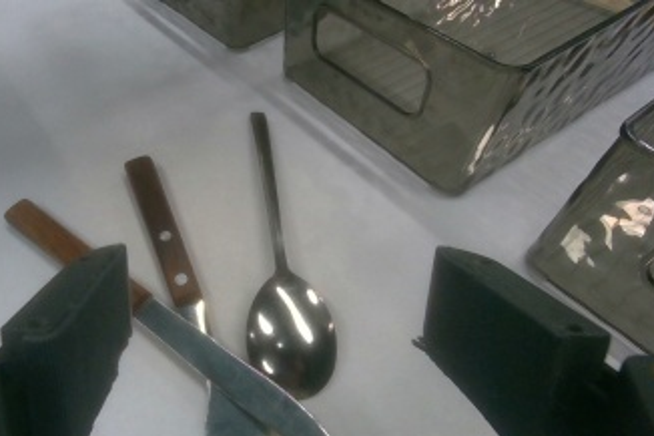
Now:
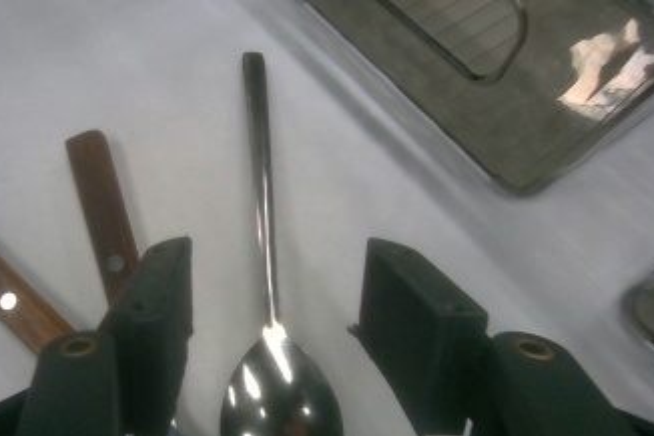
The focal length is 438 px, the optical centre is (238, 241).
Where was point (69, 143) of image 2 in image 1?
[127, 164]
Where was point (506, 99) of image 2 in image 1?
[428, 125]
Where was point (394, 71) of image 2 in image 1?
[357, 121]
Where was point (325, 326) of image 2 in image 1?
[318, 278]
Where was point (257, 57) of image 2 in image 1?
[261, 115]
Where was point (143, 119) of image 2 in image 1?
[179, 152]
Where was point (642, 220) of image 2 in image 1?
[534, 210]
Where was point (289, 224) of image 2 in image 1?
[289, 215]
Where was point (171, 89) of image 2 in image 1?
[199, 134]
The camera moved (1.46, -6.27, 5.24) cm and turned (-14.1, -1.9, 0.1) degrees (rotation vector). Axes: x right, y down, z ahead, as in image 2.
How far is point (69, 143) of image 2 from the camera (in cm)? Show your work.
In image 1: (127, 164)
Lens distortion: small
With the camera's turn undone = (127, 164) rotated by (14.1, 1.9, -0.1) degrees = (134, 47)
Disparity in y = 47 - 143 = -96 px
Pixels from centre = 47 - 241 = -194 px
Depth = (focal length × move down - pixels from centre × move ahead) / disparity = (438 × (-6.27) - (-194) × 5.24) / (-96) = (-2746.26 - (-1016.56)) / (-96) = -1729.7 / (-96) = 18.0 cm
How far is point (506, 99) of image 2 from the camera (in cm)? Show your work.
In image 1: (428, 125)
Lens distortion: small
With the camera's turn undone = (428, 125) rotated by (14.1, 1.9, -0.1) degrees = (467, -5)
Disparity in y = -5 - 99 = -104 px
Pixels from centre = -5 - 241 = -246 px
Depth = (focal length × move down - pixels from centre × move ahead) / disparity = (438 × (-6.27) - (-246) × 5.24) / (-104) = (-2746.26 - (-1289.04)) / (-104) = -1457.22 / (-104) = 14.0 cm
